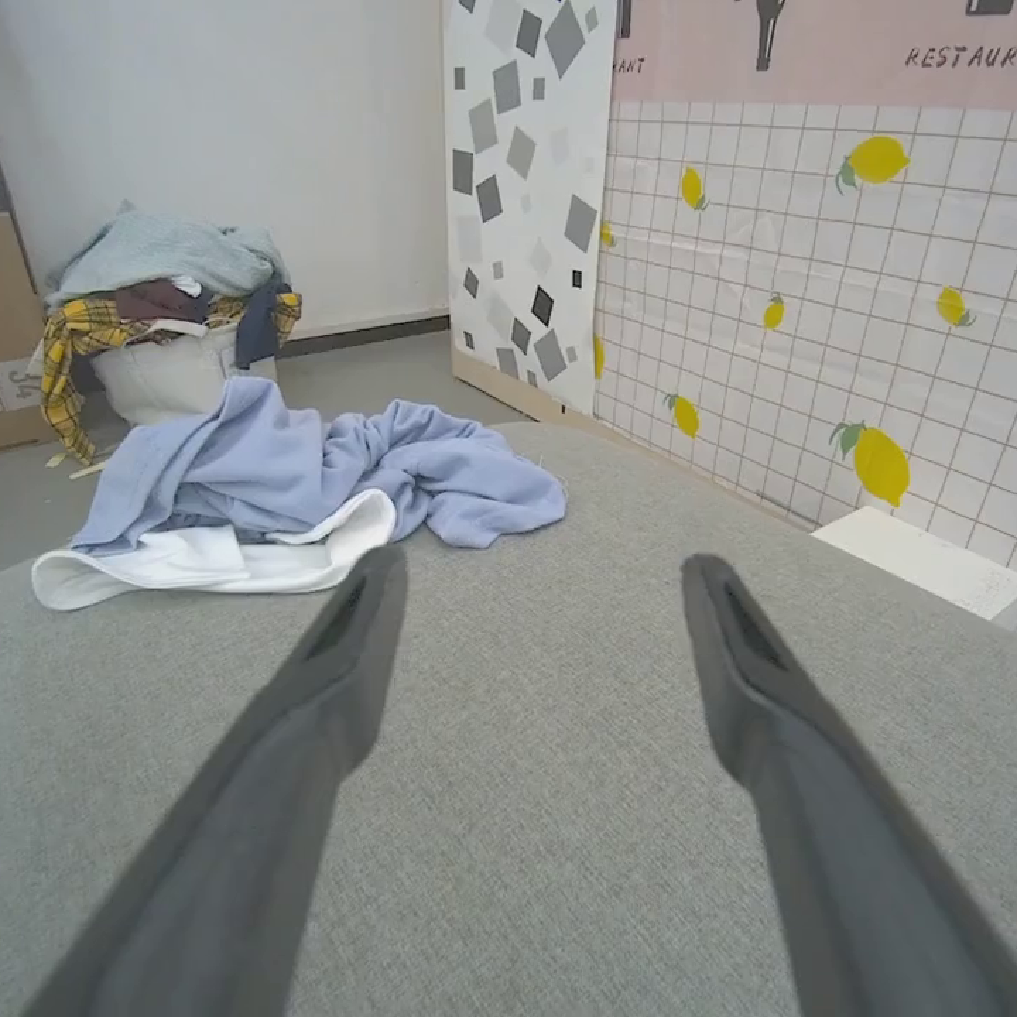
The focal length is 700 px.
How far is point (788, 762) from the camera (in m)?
0.07
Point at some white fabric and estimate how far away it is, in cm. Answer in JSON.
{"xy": [188, 560], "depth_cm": 40.6}
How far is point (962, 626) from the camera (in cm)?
38.1
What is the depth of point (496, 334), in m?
1.58
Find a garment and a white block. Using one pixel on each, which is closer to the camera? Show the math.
Garment: at (245, 468), depth: about 39.4 cm
White block: at (954, 574), depth: about 81.6 cm
Compare the depths: 39.4 < 81.6
Closer: garment
